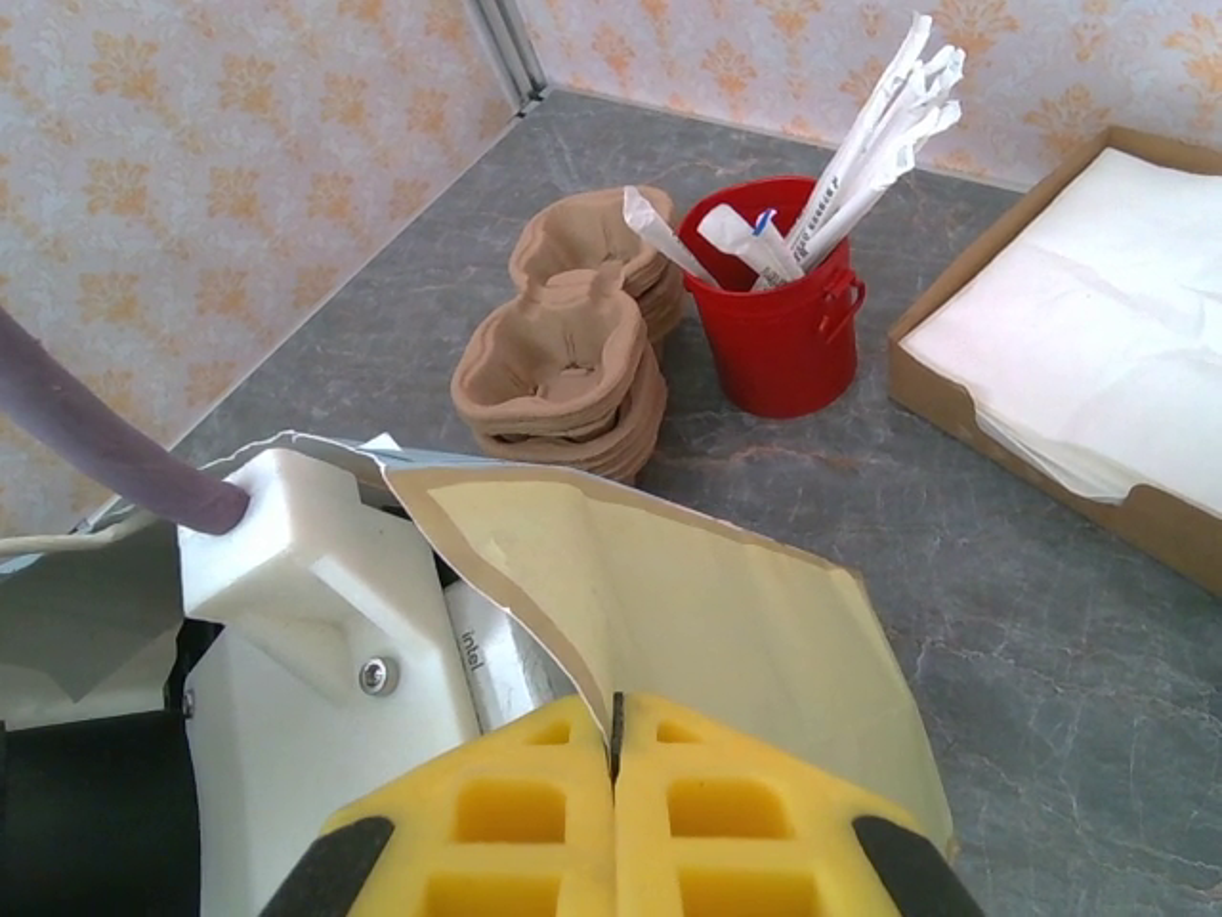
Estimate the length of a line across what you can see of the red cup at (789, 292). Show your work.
Actual size ≈ 8.5 cm
Edges: (703, 323), (851, 271)
Apparent size = √((851 − 703)² + (323 − 271)²) = 157 px
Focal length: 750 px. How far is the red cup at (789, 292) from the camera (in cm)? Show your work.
Distance from the camera = focal length × actual size / apparent size = 750 × 8.5 / 157 = 40.6 cm
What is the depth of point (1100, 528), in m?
0.381
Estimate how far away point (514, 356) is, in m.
0.456
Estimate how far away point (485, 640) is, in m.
0.106
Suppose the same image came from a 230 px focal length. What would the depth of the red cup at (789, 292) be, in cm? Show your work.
Distance from the camera = focal length × actual size / apparent size = 230 × 8.5 / 157 = 12.5 cm
